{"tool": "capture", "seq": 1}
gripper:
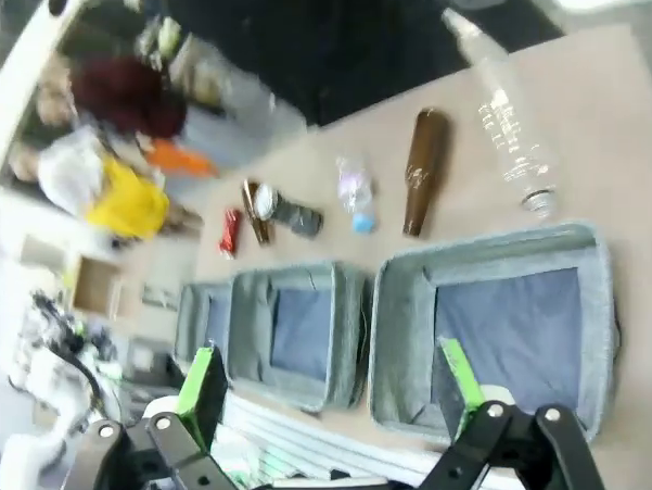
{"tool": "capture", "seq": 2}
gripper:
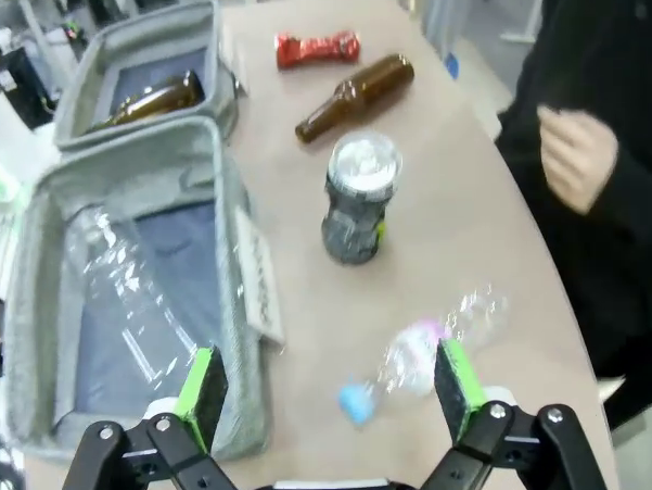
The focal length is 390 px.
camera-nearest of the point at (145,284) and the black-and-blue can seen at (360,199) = black-and-blue can seen at (360,199)
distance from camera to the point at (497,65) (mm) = 2027
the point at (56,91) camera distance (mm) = 1847
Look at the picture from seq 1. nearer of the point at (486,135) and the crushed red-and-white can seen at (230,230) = point at (486,135)
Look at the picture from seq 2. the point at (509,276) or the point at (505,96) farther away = point at (505,96)
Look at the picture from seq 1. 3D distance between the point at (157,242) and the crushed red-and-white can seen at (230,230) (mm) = 1787
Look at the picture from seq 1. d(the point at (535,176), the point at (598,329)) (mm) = 215
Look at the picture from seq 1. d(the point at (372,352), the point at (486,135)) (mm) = 349
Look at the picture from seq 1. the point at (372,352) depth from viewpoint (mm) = 479
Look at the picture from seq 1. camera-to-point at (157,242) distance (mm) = 2536
